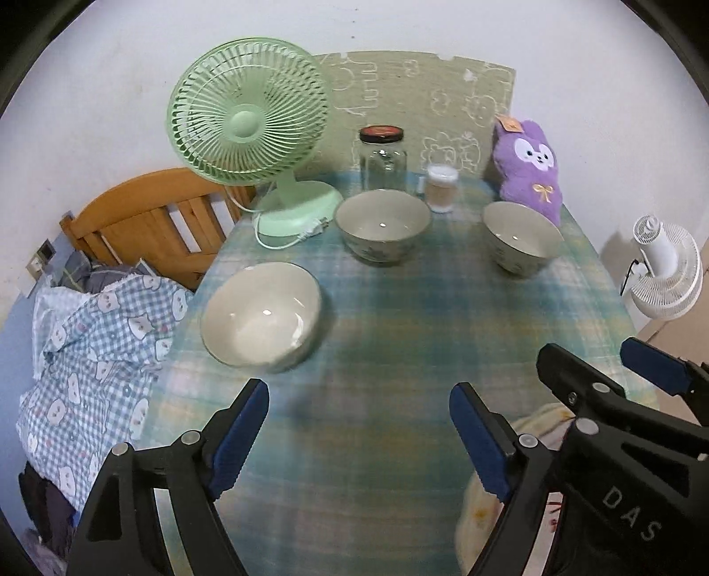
**What's the distance to the wooden chair seen at (146, 226) from the camera position? Roughly is fine.**
~62 centimeters.

**Estimate how far from the lens the green fan seen at (248, 110) is. Roughly is fine.**
~23 centimeters.

**Guess how far point (247, 433) is from the lens. Roughly is fine.**
~9 centimeters.

**Find the distance between the small cotton-swab container seen at (440, 188) and the camera. Roughly is fine.**
~41 centimeters.

**Please tell me whether the purple plush seen at (529, 170) or point (346, 173) is farther from the camera.**
Point (346, 173).

**Point (170, 313) or point (288, 324): which one is nearer the camera?**
Point (288, 324).

